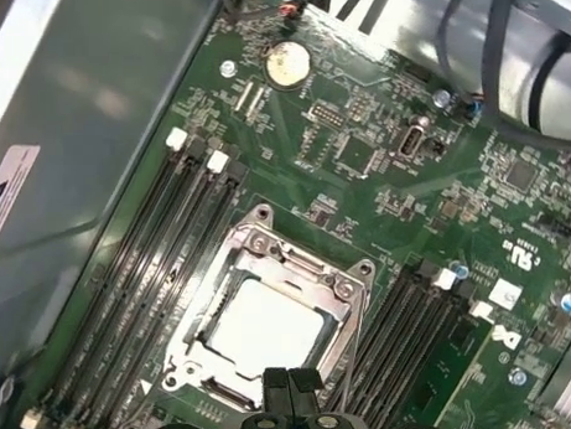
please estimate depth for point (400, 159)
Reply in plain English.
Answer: Estimated at 23.8 centimeters.
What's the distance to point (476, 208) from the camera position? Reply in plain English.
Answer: Looks like 24.2 centimeters.
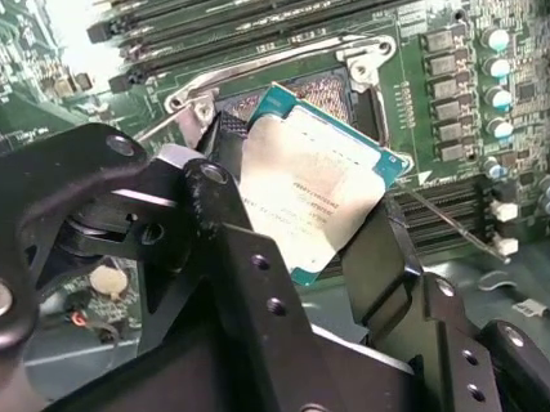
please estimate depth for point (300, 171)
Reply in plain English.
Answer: Estimated at 14.5 centimeters.
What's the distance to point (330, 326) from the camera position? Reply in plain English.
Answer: Looks like 26.2 centimeters.
